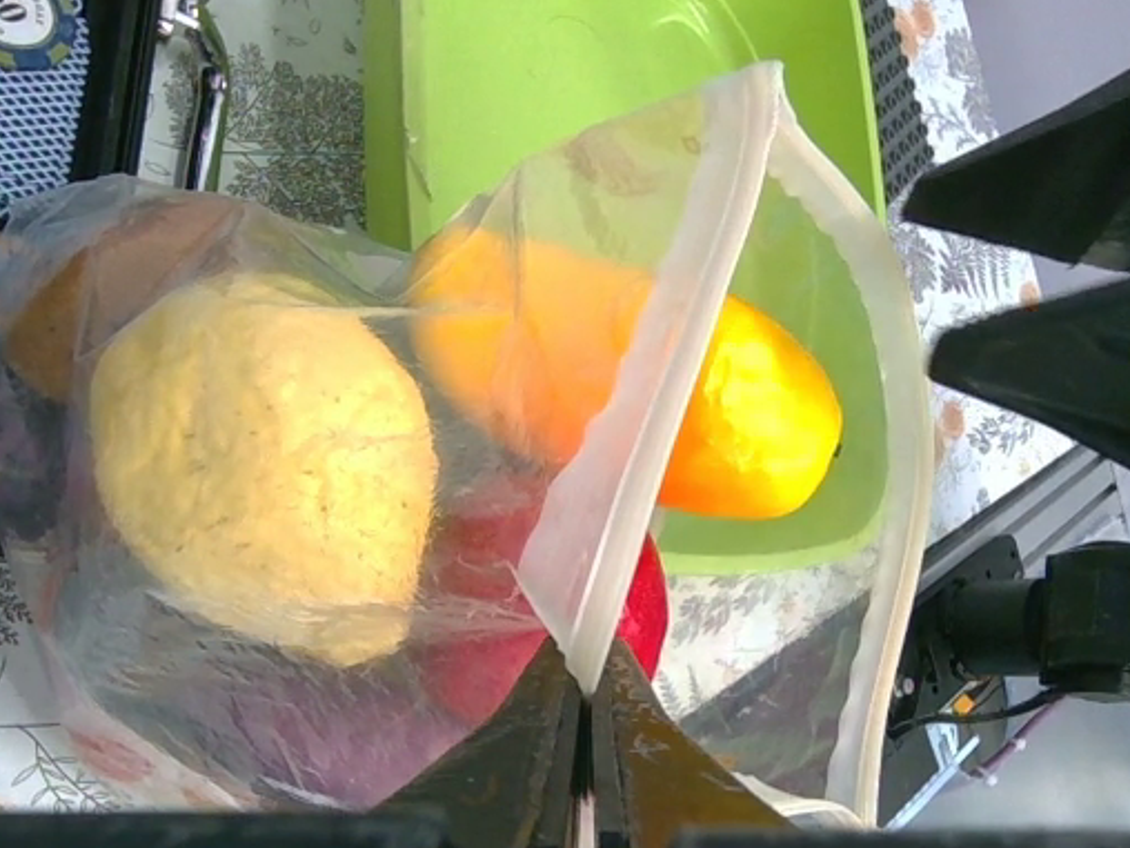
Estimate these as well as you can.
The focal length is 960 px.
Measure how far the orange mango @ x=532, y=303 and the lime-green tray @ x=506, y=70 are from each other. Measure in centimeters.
Approx. 28.6 centimeters.
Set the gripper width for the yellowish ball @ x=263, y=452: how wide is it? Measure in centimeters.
Approx. 7.4 centimeters.
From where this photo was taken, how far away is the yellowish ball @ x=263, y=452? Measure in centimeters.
Approx. 19.3 centimeters.
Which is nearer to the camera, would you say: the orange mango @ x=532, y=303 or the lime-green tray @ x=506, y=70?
The orange mango.
